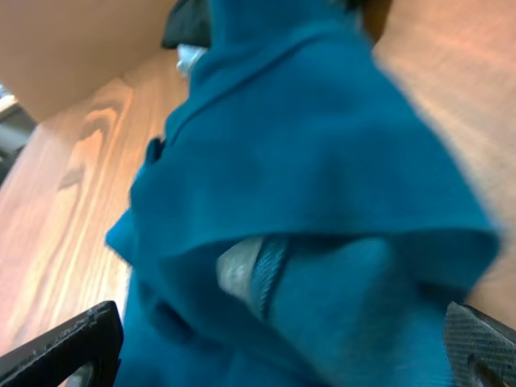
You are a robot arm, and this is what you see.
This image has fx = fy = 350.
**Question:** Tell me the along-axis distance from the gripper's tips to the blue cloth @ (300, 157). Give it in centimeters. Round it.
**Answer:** 4 cm or so.

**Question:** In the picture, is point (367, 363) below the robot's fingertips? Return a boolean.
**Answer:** True.

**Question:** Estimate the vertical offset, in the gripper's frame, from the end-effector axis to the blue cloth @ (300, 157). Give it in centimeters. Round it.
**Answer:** Move 3 cm up.

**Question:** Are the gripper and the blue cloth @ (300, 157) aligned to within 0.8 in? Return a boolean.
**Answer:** False

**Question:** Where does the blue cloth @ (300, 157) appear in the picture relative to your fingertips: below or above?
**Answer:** The blue cloth @ (300, 157) appears above the fingertips in the picture.

